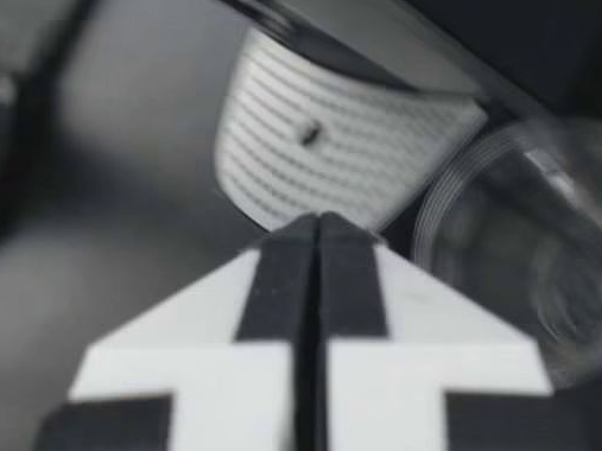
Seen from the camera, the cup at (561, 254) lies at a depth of 31.1 cm.
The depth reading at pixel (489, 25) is 27.7 cm.
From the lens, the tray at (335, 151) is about 38.9 cm away.
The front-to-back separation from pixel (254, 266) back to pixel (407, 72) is 24.5 cm.
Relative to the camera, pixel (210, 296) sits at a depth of 8.5 cm.
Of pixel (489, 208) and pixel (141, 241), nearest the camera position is pixel (489, 208).
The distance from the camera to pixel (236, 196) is 43.2 cm.
